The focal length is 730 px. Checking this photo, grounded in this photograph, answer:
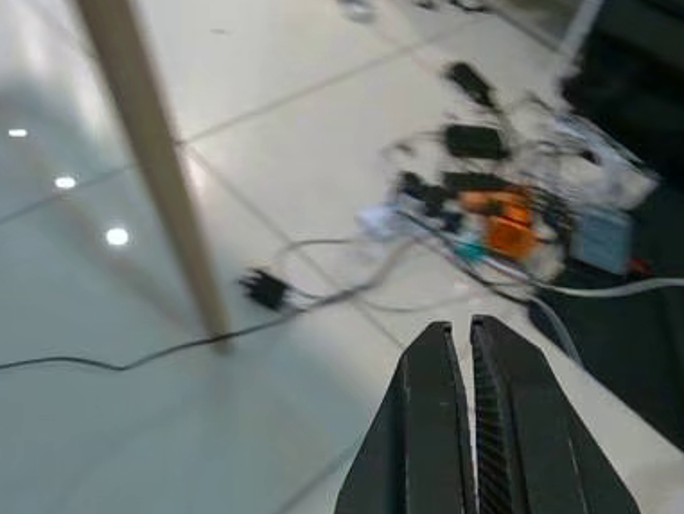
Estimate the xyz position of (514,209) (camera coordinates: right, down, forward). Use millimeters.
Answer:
(261, -72, 1092)

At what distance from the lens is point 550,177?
122.7cm

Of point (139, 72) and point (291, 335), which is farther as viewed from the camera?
point (291, 335)

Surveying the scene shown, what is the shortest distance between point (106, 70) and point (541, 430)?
58.3 cm

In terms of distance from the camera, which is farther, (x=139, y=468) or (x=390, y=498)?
(x=139, y=468)

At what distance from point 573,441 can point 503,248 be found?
1021mm

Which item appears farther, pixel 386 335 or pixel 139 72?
pixel 386 335

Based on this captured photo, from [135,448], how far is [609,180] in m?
0.884

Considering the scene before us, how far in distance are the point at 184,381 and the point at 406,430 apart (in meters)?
0.841

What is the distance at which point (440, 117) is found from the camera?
1295mm

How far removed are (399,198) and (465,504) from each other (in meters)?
1.064

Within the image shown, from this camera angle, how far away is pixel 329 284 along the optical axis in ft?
3.334

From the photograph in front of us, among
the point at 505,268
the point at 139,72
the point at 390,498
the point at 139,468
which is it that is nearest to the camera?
the point at 390,498

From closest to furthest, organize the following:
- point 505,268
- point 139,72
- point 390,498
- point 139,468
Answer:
point 390,498, point 139,72, point 139,468, point 505,268

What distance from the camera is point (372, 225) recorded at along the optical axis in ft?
3.592

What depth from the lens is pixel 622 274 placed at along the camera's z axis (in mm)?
1096

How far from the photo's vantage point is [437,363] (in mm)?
90

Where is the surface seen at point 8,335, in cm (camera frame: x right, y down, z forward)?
(-39.2, 9.2, 88.5)

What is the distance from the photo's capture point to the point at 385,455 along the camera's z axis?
8.1cm

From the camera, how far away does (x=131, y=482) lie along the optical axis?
2.659 ft

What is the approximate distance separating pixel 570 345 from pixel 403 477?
100.2 cm

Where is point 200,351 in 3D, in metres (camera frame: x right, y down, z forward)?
(-0.174, 0.116, 0.917)

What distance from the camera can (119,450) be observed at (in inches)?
32.64
